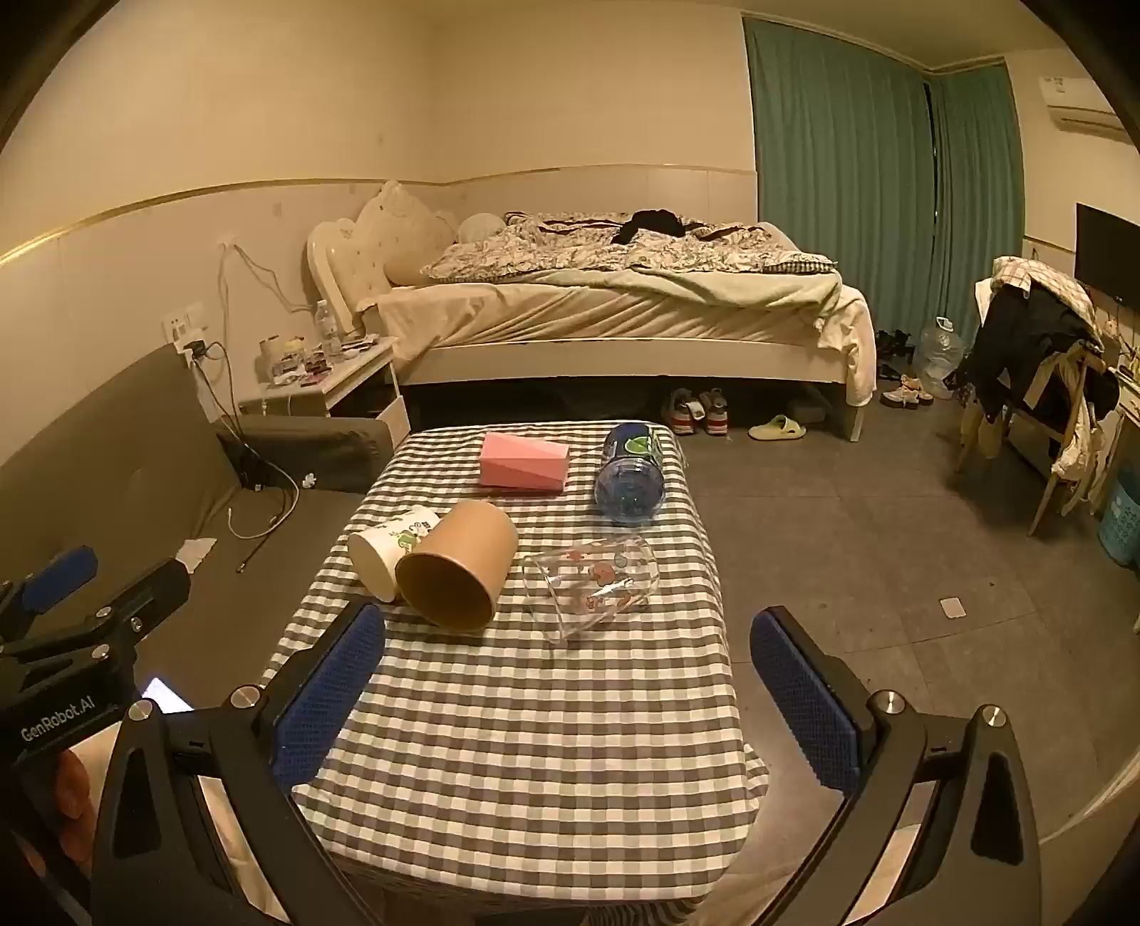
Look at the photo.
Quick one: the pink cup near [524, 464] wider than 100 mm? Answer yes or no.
No.
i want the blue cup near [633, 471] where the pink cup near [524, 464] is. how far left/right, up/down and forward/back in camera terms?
Left: 114 mm, up: 9 mm and forward: 51 mm.
